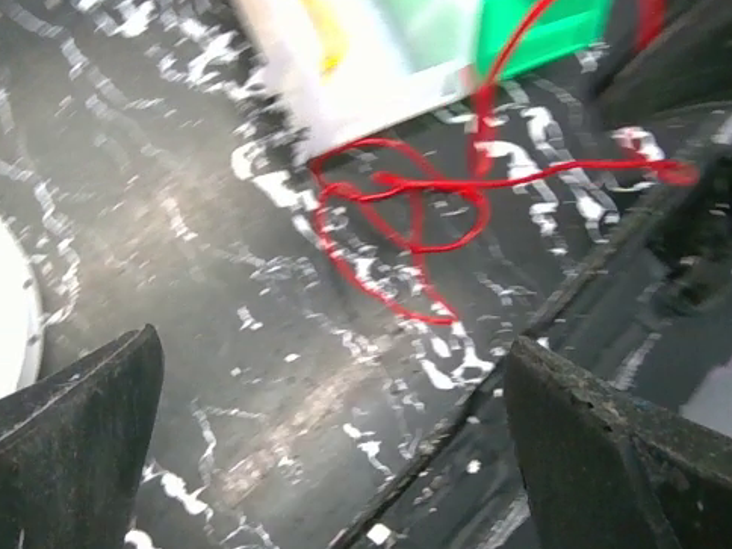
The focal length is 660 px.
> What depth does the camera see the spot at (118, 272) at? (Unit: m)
0.367
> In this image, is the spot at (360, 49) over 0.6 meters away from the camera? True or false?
false
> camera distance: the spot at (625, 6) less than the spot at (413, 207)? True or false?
false
